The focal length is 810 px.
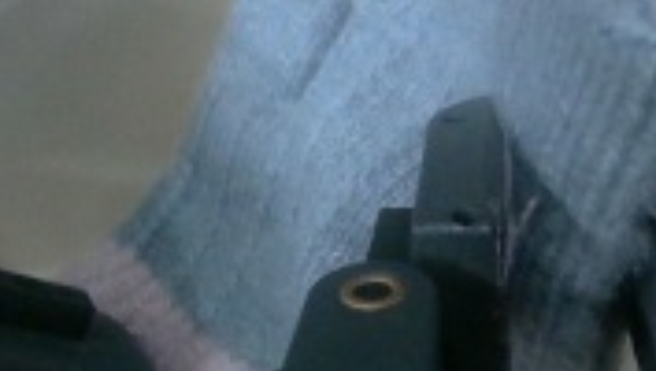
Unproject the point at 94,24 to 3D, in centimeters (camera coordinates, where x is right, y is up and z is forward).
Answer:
(-5.3, 3.8, 19.7)

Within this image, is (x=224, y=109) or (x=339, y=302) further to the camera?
(x=224, y=109)

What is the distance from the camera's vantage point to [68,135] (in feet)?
0.697

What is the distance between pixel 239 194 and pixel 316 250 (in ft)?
0.122

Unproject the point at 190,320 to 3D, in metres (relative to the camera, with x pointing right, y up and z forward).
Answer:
(-0.025, -0.025, 0.161)

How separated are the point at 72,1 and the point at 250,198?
0.221ft

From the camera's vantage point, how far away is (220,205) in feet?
0.554

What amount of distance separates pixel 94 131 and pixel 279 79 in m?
0.068

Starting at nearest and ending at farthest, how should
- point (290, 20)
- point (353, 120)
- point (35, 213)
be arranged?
point (353, 120) → point (290, 20) → point (35, 213)

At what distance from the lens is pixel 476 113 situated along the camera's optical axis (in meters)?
0.100

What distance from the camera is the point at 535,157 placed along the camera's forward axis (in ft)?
0.314

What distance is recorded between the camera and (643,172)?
0.083 m

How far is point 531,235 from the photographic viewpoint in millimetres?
95

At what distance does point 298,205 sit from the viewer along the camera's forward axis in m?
0.145

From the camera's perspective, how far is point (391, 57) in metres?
0.144

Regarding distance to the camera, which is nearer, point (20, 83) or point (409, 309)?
point (409, 309)

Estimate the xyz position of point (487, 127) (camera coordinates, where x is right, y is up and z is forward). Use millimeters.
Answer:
(19, 7, 95)

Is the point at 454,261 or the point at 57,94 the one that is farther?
the point at 57,94

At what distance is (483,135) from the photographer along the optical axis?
0.093 meters

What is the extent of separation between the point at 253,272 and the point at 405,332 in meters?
0.088

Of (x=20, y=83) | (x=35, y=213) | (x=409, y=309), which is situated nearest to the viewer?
(x=409, y=309)
